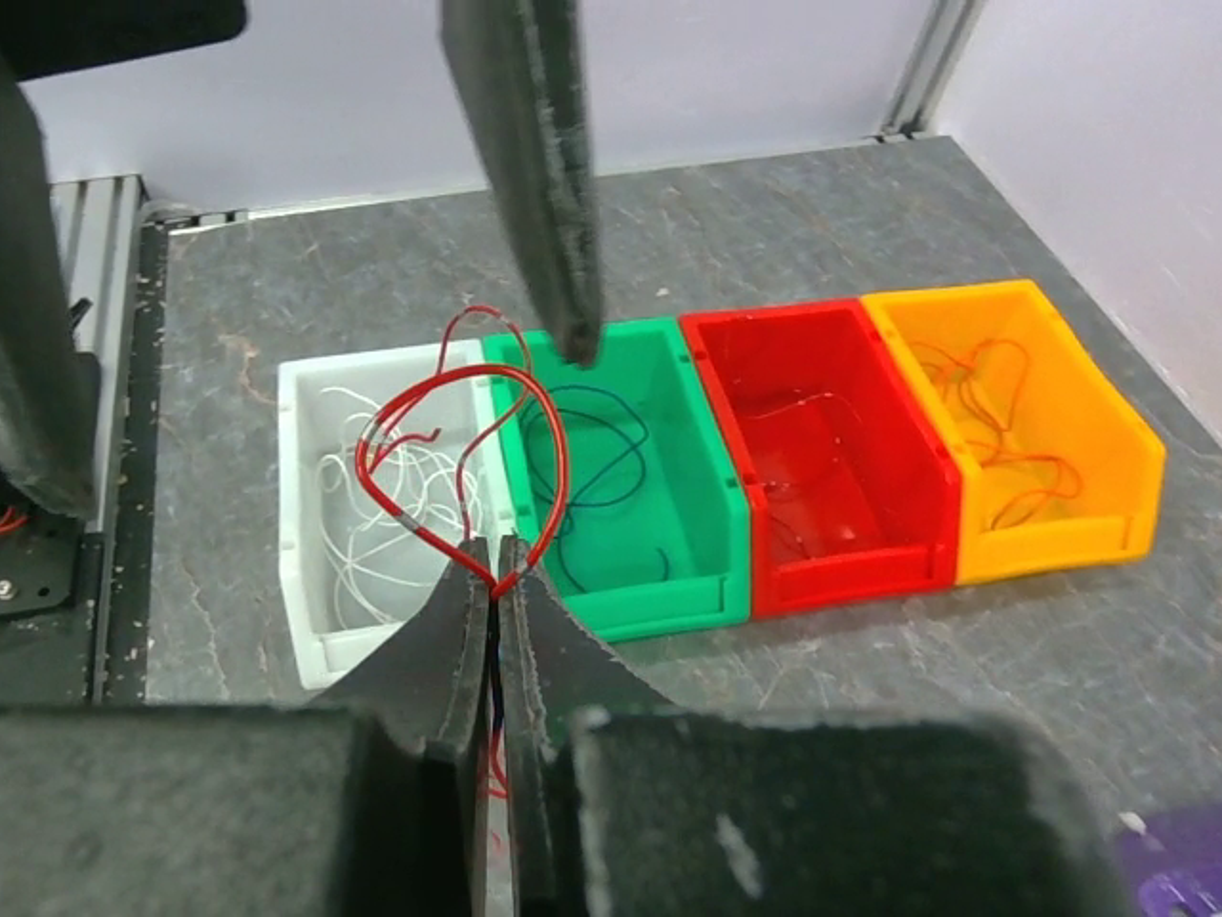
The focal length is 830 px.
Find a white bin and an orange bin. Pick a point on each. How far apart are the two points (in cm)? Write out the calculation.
White bin: at (319, 373), depth ≈ 48.1 cm
Orange bin: at (1056, 449), depth ≈ 51.3 cm
Difference across the image ≈ 45.6 cm
Depth difference = 51.3 − 48.1 = 3.2 cm
Straight-line distance = √(difference across the image² + depth difference²) = √(45.6² + 3.2²) = 45.7 cm
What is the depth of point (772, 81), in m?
0.758
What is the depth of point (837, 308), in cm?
51.4
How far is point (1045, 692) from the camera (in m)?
0.455
